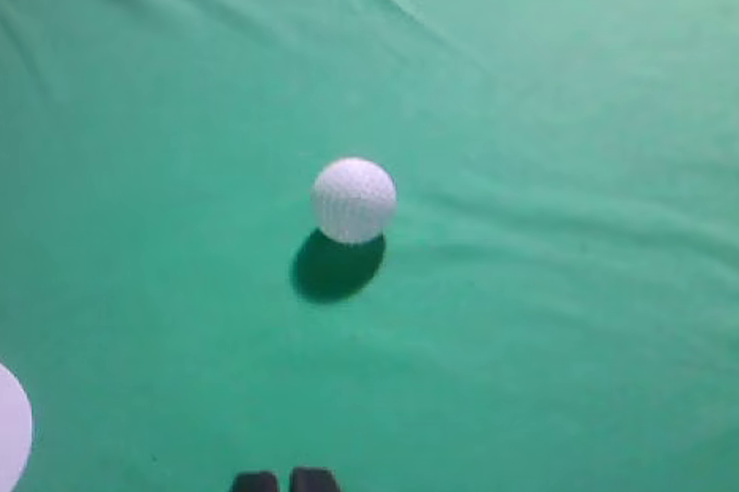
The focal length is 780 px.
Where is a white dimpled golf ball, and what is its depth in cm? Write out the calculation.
Pixel: (355, 190)
Endpoints: (353, 158), (353, 244)
Apparent span = 244 − 158 = 86 px
Actual span ≈ 3.8 cm
Distance = focal length × actual span / apparent span = 780 × 3.8 / 86 = 34.5 cm
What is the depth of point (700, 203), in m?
0.357
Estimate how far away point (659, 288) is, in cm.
33.0
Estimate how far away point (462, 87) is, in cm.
43.8
